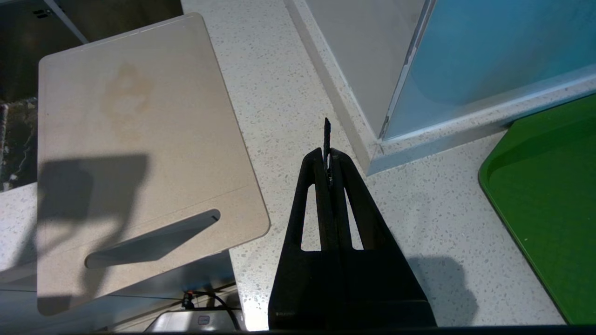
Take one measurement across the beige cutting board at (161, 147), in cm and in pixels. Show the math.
Physical size ≈ 24.8 cm
Edge pixels: (38, 189), (236, 123)
Size in pixels = sqrt((236 - 38)^2 + (189 - 123)^2) = 209 px
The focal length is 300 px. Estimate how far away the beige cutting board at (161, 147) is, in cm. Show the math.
Distance from the camera = focal length * physical size / size in pixels = 300 * 24.8 / 209 = 35.6 cm
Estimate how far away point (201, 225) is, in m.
0.333
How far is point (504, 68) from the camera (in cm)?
27.3
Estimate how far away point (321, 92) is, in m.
0.400
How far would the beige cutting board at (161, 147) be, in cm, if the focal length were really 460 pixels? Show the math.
Distance from the camera = focal length * physical size / size in pixels = 460 * 24.8 / 209 = 54.6 cm
